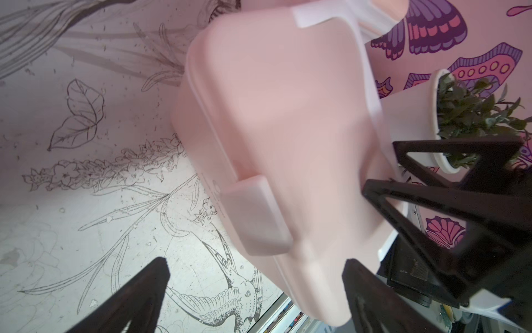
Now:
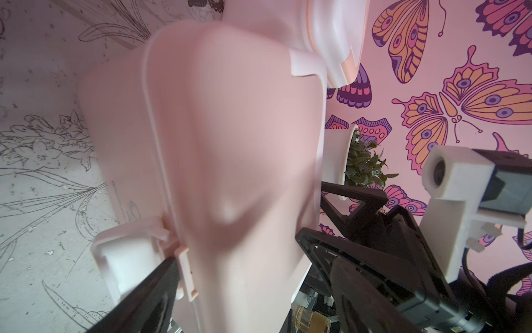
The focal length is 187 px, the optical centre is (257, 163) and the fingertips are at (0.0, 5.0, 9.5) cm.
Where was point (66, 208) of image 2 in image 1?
[153, 211]
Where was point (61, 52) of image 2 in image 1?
[133, 103]
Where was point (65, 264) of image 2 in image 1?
[159, 253]
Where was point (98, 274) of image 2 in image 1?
[183, 263]
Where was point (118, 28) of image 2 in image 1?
[164, 73]
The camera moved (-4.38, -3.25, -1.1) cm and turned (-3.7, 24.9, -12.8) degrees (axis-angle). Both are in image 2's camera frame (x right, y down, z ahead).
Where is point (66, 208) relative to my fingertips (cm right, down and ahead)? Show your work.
Same point in image 1: (153, 211)
Lens distortion: small
With the camera's turn undone = (153, 211) rotated by (3.7, -24.9, 12.8) degrees = (-10, 171)
Parallax in x = -10 - 66 = -76 px
Pixels from centre = -10 - 257 = -267 px
Depth = (focal length * move right - pixels from centre * move ahead) / parallax = (187 * (-4.38) - (-267) * (-1.1)) / (-76) = (-819.06 - 293.7) / (-76) = -1112.76 / (-76) = 14.6 cm
Right of the camera ≈ -15.0 cm
Down from the camera ≈ 3.3 cm
From the fingertips = (right, down, depth) - fingertips = (-15.0, 3.3, 14.6) - (0.0, 5.0, 9.5) = (-15.0, -1.7, 5.1) cm
If I closed now, would that point be between the fingertips? no
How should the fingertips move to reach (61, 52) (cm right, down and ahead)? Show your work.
Same point in image 1: (133, 103)
Lens distortion: small
With the camera's turn undone = (133, 103) rotated by (3.7, -24.9, 12.8) degrees = (-21, -5)
Parallax in x = -21 - 61 = -82 px
Pixels from centre = -21 - 257 = -278 px
Depth = (focal length * move right - pixels from centre * move ahead) / parallax = (187 * (-4.38) - (-278) * (-1.1)) / (-82) = (-819.06 - 305.8) / (-82) = -1124.86 / (-82) = 13.7 cm
Right of the camera ≈ -14.4 cm
Down from the camera ≈ -7.7 cm
From the fingertips = (right, down, depth) - fingertips = (-14.4, -7.7, 13.7) - (0.0, 5.0, 9.5) = (-14.4, -12.7, 4.2) cm
If I closed now, would that point be between the fingertips? no
